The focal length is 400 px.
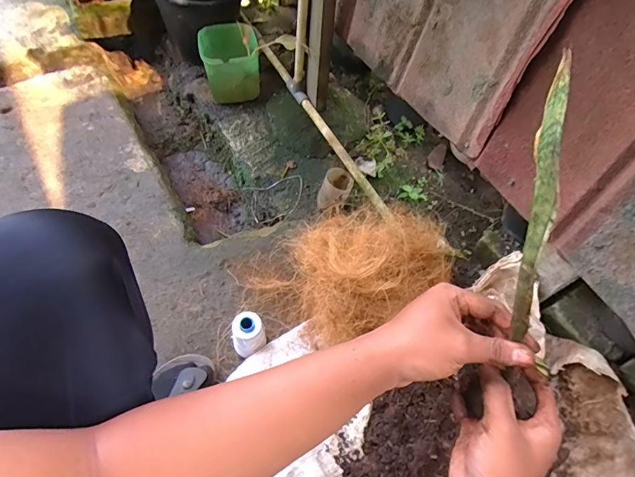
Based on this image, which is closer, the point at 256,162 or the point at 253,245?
the point at 253,245

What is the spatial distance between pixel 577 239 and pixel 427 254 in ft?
0.74

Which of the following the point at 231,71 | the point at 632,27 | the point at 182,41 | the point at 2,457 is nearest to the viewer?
the point at 2,457

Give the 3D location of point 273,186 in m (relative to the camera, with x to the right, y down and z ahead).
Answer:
(-0.106, -0.126, 0.978)

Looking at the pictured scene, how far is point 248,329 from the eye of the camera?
0.67m

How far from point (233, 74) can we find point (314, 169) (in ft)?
1.04

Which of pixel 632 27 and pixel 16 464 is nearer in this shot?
pixel 16 464

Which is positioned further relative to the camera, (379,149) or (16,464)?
(379,149)

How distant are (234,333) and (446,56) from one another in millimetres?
595

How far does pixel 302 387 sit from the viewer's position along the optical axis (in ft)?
1.10

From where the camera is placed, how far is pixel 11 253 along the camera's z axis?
0.31m

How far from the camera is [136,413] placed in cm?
32.1

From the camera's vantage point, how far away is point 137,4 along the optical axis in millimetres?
1162

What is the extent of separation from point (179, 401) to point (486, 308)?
0.27 metres

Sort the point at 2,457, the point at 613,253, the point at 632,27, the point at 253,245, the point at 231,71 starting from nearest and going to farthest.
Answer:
the point at 2,457, the point at 632,27, the point at 613,253, the point at 253,245, the point at 231,71

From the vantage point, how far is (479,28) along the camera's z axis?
2.040ft

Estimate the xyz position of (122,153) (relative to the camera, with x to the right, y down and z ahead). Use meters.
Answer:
(-0.472, -0.205, 0.975)

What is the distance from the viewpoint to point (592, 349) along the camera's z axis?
28.52 inches

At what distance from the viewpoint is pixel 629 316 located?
0.56 meters

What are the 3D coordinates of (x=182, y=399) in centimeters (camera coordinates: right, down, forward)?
(-10.9, 13.0, 32.9)

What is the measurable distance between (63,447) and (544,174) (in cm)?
40.4

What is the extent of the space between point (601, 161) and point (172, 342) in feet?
2.42

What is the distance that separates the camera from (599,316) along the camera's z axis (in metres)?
0.78
